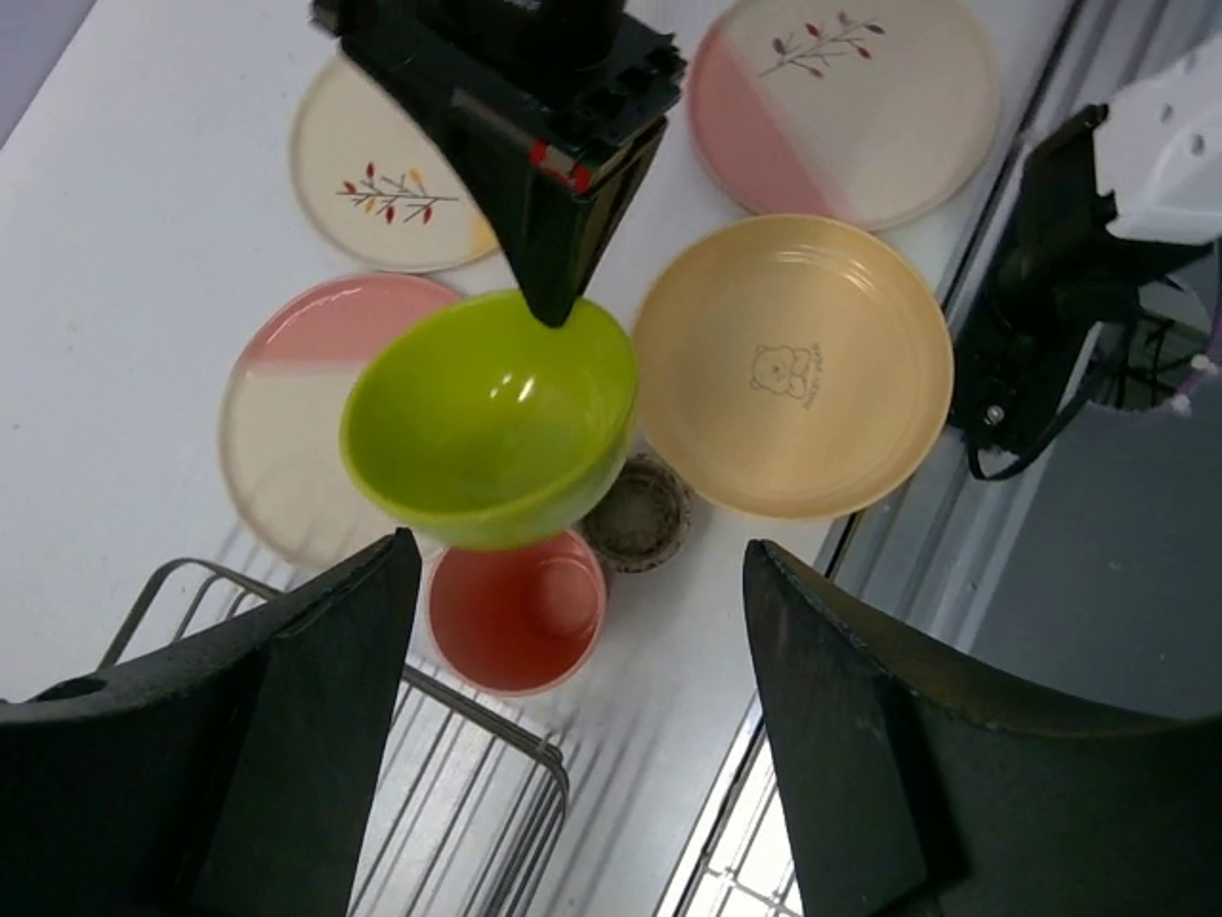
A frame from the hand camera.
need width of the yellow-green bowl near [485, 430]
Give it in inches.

4.3

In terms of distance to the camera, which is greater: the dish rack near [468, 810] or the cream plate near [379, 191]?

cream plate

